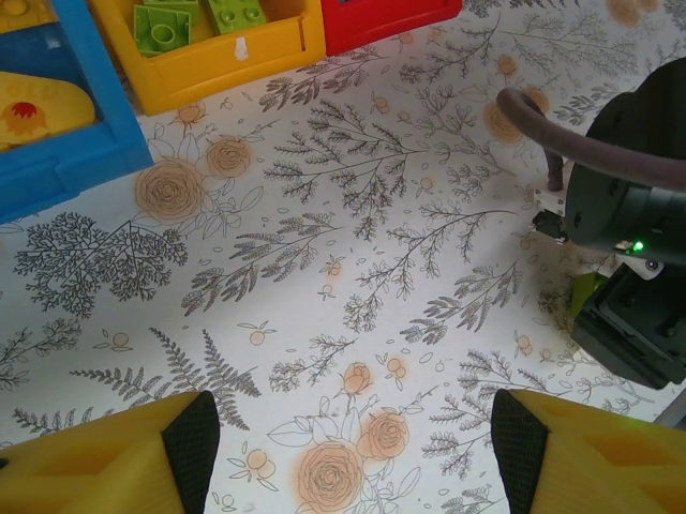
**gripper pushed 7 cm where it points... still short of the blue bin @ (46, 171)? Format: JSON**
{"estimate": true}

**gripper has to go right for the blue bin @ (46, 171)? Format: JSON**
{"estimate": false}

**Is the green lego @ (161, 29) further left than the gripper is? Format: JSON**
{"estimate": true}

